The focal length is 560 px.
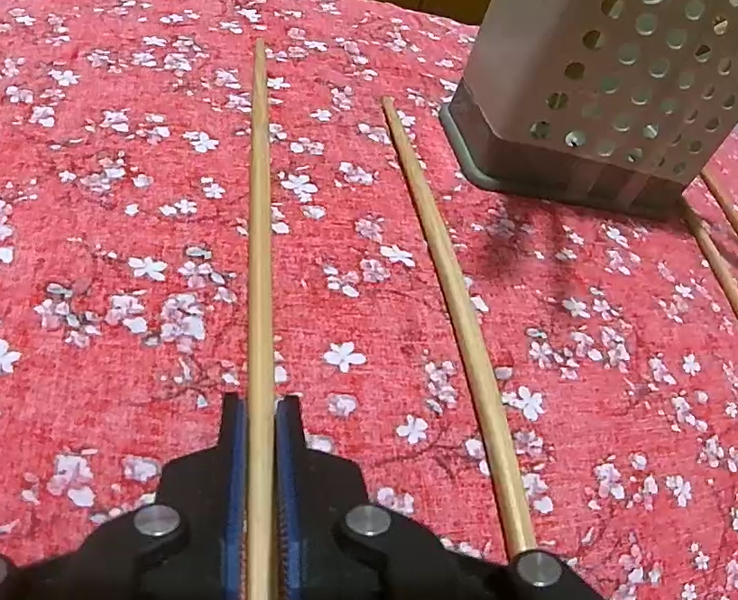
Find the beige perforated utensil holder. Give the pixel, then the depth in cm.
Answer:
[640, 50], 17.1 cm

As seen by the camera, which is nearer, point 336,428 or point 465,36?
point 336,428

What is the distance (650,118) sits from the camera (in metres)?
0.20

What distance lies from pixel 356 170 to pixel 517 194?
0.07 m

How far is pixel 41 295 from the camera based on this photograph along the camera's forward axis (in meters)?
0.13

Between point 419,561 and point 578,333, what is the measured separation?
12.9 cm

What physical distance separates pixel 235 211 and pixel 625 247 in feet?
0.55

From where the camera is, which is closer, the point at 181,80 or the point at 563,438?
the point at 563,438

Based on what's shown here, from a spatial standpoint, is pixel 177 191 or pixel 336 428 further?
pixel 177 191

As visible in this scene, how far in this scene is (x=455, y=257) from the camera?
6.91 inches

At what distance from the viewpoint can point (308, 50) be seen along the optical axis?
243 millimetres

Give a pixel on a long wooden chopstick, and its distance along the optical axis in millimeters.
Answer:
[259,195], 166 millimeters

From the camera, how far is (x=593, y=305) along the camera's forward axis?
193mm

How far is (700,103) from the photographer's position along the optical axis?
0.641 ft

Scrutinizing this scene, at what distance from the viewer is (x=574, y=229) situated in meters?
0.22

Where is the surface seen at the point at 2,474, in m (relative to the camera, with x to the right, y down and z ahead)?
(-0.078, 0.040, 0.097)

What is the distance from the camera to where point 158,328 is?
0.13 m

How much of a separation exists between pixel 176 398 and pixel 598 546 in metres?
0.12

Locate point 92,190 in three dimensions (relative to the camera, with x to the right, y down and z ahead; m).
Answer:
(-0.085, -0.034, 0.154)
